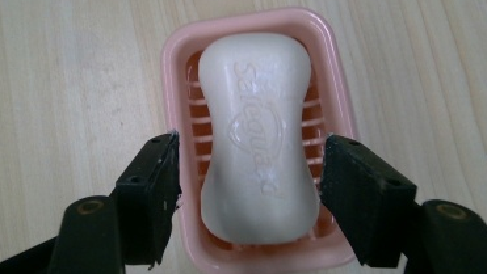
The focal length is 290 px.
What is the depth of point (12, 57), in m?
0.176
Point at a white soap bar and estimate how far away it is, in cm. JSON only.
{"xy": [260, 201], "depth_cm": 11.3}
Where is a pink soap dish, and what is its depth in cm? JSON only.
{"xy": [227, 261], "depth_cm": 12.6}
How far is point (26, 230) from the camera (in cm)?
16.2
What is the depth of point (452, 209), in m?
0.065
